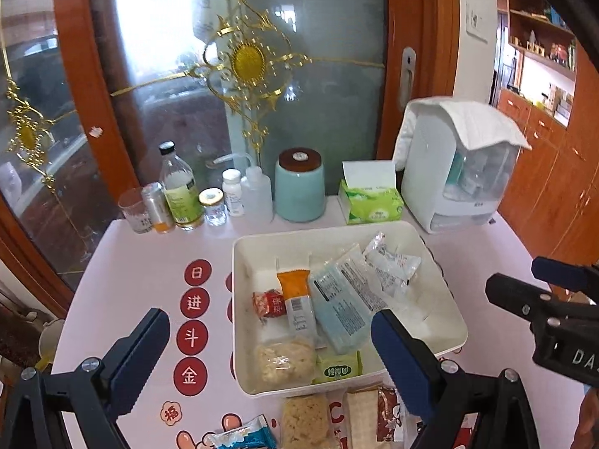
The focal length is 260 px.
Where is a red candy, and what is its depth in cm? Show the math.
Pixel: (268, 303)
Opposite edges: (254, 307), (284, 301)
Span in the image = √((284 - 254)² + (307 - 301)²) = 31 px
Physical span ≈ 4.8 cm
Distance = focal length × physical span / span in the image = 260 × 4.8 / 31 = 40.3 cm
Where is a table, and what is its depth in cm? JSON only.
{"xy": [124, 274], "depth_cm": 47.7}
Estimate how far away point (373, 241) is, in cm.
41.5
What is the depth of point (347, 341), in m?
0.336
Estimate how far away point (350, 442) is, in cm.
24.0
